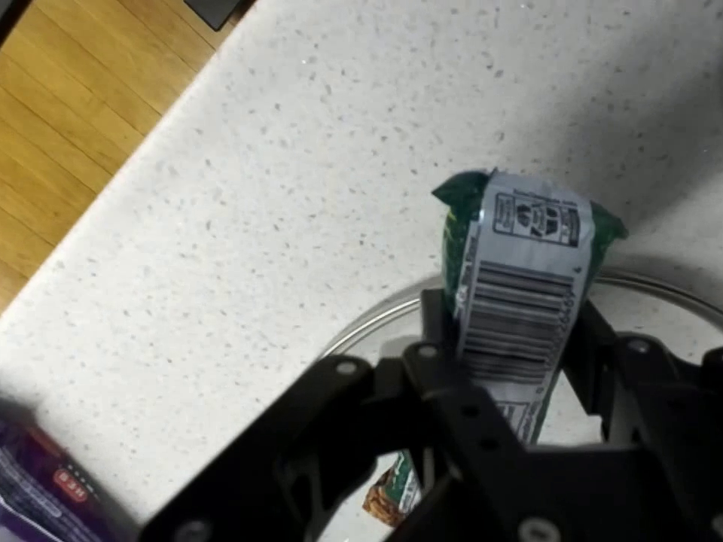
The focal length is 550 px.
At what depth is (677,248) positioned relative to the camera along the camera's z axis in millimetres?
225

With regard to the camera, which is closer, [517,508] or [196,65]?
[517,508]

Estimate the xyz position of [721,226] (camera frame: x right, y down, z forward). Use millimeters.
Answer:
(151, -18, 219)

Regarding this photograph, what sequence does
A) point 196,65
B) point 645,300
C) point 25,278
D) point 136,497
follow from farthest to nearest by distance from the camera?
point 25,278 > point 196,65 > point 136,497 > point 645,300

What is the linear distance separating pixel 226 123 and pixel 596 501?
0.619ft

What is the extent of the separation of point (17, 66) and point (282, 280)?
1.122 meters

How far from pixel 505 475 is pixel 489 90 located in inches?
6.32

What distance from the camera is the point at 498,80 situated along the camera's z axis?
20.2 centimetres

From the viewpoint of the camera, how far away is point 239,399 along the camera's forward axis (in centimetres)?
28.4

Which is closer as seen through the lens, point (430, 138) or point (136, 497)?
point (430, 138)

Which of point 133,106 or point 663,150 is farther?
point 133,106

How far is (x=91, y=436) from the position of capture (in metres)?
0.305

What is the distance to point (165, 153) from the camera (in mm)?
228

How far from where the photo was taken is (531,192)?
0.136 m

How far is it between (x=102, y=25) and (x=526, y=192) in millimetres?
1141

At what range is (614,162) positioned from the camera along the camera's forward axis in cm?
21.1

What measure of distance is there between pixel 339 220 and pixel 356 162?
2.7 centimetres

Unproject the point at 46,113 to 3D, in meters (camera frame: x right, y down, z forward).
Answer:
(-0.621, -0.313, 1.136)

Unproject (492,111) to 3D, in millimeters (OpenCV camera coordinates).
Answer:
(50, -61, 207)

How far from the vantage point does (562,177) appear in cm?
21.6

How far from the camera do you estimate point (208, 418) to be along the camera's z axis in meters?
0.292

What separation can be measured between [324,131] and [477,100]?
2.38 inches

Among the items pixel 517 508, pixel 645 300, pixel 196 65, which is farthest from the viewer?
pixel 196 65
